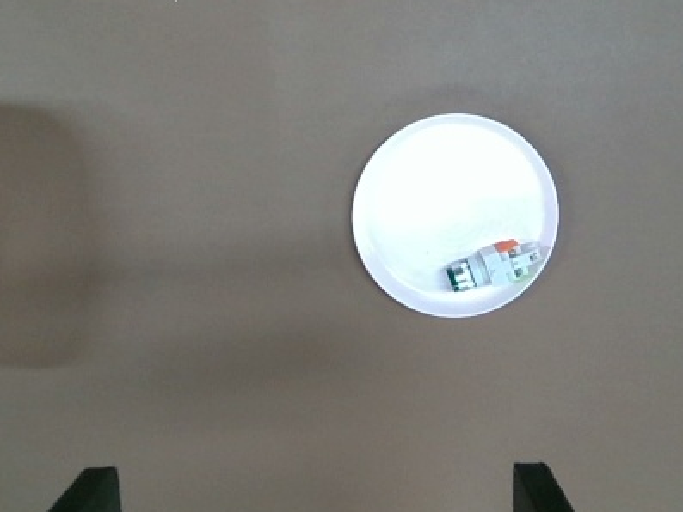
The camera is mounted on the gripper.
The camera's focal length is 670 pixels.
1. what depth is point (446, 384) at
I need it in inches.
25.2 inches
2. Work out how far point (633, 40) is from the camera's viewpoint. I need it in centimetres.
57.4 centimetres
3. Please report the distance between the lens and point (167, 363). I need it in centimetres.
65.9 centimetres
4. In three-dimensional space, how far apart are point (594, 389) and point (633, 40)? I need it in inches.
12.8 inches
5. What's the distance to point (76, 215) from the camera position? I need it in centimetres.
64.0 centimetres
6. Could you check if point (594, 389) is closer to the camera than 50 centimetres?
No
